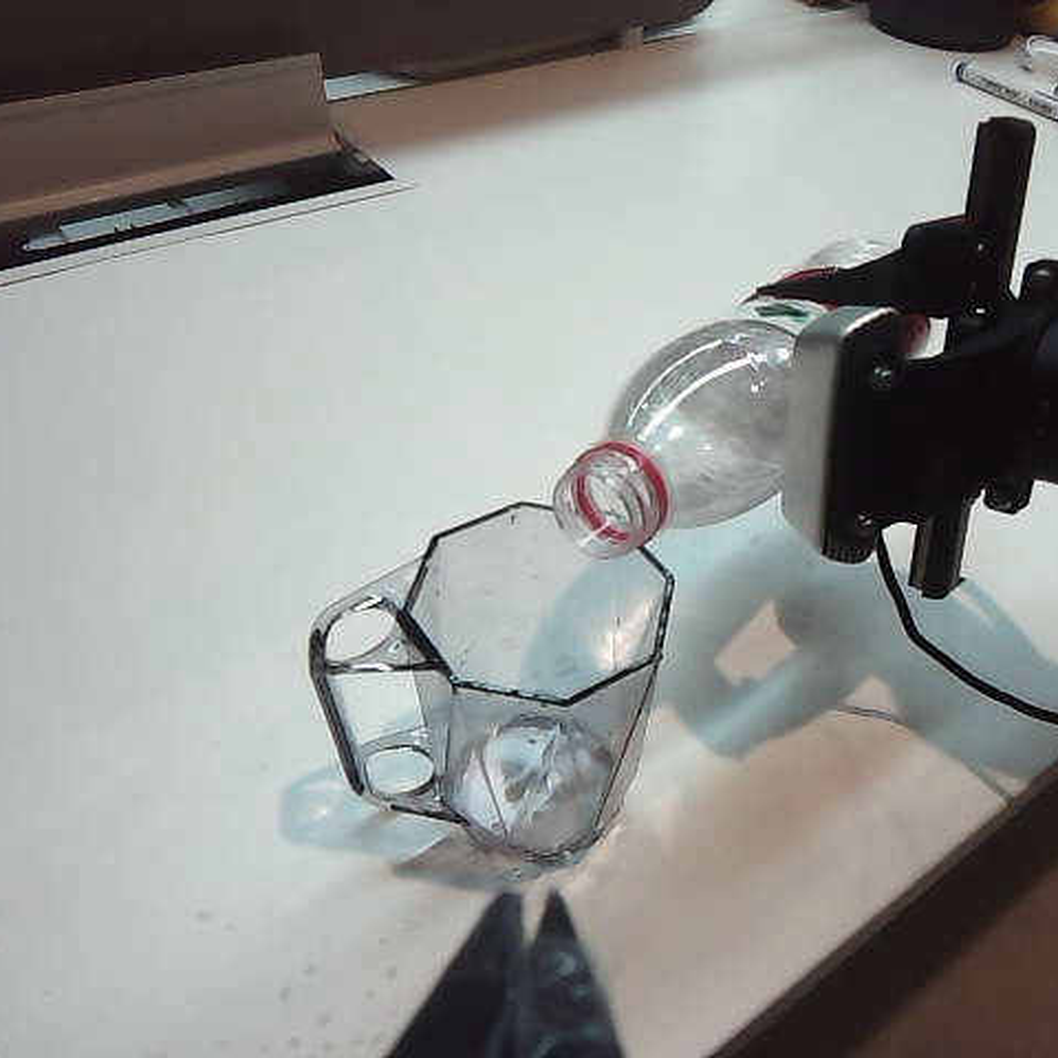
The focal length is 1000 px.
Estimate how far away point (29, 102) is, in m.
0.615
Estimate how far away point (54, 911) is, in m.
0.317
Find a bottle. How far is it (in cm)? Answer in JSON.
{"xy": [688, 457], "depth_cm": 31.0}
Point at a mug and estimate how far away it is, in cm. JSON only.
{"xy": [527, 640], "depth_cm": 34.0}
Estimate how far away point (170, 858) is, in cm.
33.3
